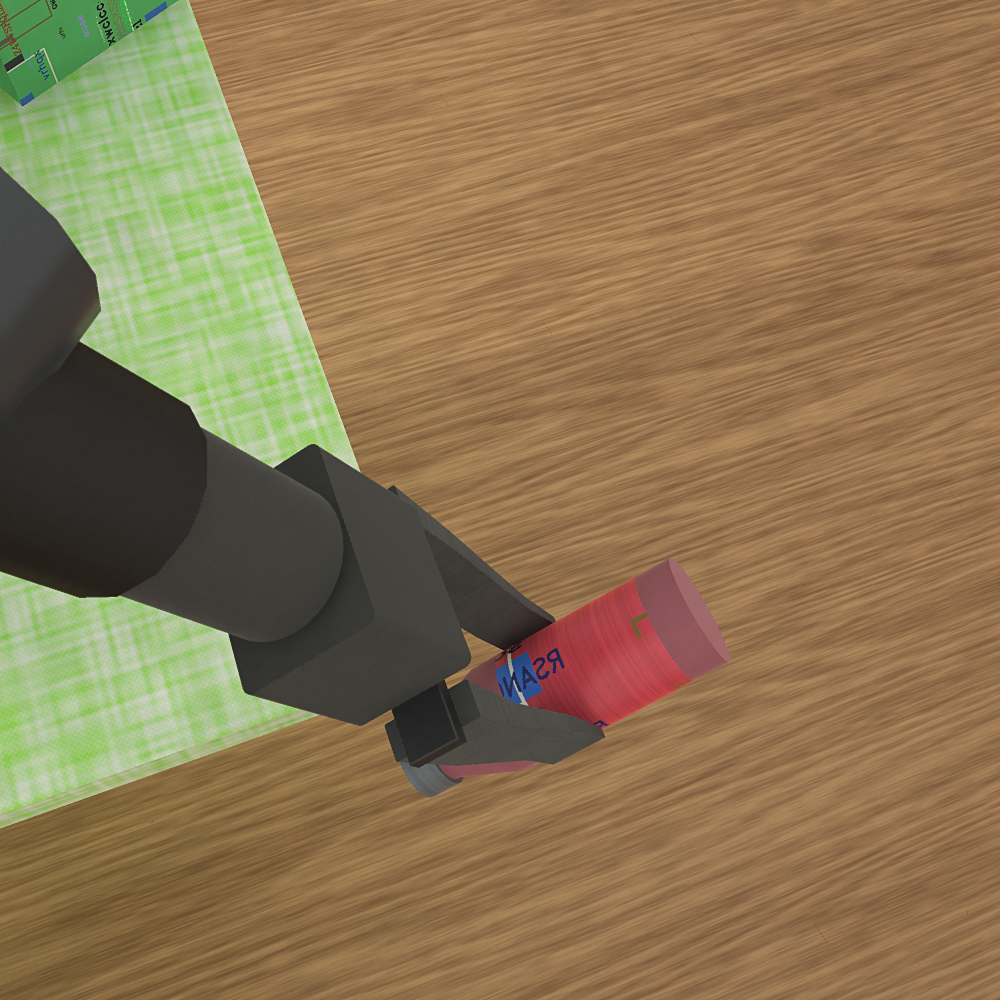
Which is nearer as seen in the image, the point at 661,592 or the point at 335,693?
the point at 335,693

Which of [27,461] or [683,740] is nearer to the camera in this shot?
[27,461]

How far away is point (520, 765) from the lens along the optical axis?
1.447 feet

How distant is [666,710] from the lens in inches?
49.99

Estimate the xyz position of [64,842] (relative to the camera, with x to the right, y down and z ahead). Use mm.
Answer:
(-450, 354, 1175)

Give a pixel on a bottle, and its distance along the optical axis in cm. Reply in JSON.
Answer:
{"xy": [600, 661], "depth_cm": 42.1}

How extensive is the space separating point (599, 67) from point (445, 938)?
1181mm

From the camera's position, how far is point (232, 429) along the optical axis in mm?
589

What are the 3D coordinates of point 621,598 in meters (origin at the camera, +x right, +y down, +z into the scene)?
(0.046, 0.037, 0.427)

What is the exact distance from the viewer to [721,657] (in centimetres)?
41.9

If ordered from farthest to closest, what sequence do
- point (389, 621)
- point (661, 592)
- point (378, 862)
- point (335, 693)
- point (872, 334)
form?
point (872, 334), point (378, 862), point (661, 592), point (335, 693), point (389, 621)

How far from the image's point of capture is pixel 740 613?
132.0 cm

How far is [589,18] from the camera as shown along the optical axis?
5.454 feet

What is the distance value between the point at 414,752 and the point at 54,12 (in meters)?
0.51

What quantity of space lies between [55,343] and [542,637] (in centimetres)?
27.1

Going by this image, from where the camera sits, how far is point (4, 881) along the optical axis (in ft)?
3.79

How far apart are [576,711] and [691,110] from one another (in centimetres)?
136.0

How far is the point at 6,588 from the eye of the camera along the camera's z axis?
0.55 metres
